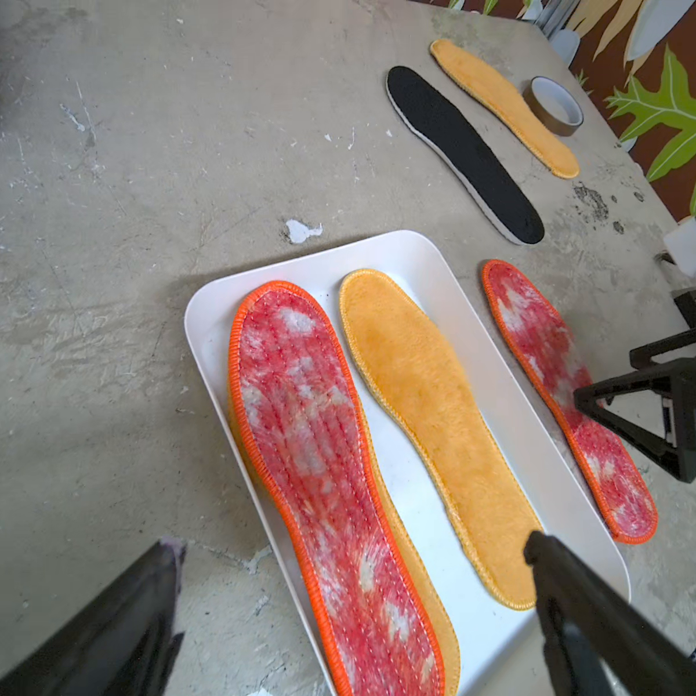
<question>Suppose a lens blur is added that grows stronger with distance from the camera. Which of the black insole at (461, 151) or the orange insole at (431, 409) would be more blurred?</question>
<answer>The black insole</answer>
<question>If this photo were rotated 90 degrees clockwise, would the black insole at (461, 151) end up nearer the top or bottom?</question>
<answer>Bottom</answer>
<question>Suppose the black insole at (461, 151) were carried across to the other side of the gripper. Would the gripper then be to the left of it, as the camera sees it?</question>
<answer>No</answer>
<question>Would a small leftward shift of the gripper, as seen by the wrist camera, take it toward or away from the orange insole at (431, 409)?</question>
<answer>Away from</answer>
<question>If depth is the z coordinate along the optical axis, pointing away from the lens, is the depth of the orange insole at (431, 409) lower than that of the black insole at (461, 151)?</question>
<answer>Yes</answer>
